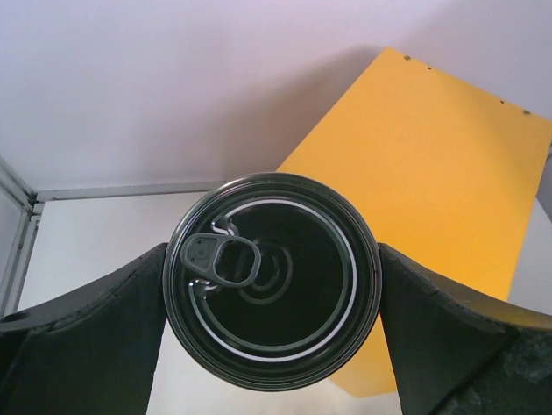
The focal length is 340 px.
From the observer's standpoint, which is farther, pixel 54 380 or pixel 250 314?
pixel 250 314

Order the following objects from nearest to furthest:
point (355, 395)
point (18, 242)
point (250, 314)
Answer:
point (250, 314) → point (355, 395) → point (18, 242)

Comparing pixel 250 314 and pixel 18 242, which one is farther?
pixel 18 242

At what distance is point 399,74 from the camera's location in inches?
17.54

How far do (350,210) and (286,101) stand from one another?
19.52 inches

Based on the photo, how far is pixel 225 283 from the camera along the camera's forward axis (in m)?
0.131

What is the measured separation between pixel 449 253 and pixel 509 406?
0.274m

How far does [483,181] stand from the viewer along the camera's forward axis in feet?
1.185

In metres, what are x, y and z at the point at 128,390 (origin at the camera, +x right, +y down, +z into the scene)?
(-0.043, 0.054, 0.099)

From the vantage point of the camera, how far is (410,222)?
327mm

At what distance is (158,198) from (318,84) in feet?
1.317

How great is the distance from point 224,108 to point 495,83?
500 mm

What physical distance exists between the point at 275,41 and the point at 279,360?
0.474 m

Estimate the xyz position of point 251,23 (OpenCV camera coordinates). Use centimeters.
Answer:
(-3.3, -25.3, 46.7)

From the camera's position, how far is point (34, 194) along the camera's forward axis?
0.715 m

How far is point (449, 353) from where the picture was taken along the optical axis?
8.0 centimetres

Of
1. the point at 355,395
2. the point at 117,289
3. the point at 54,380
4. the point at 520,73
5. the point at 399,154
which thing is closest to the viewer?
the point at 54,380

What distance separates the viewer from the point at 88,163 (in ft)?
2.168

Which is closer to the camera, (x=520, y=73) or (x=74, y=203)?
(x=520, y=73)

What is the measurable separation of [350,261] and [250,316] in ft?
0.147

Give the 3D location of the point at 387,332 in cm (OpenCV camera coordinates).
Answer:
(4.2, 4.7, 12.6)

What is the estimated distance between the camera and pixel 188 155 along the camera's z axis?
680mm

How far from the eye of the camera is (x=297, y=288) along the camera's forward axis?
0.135 m
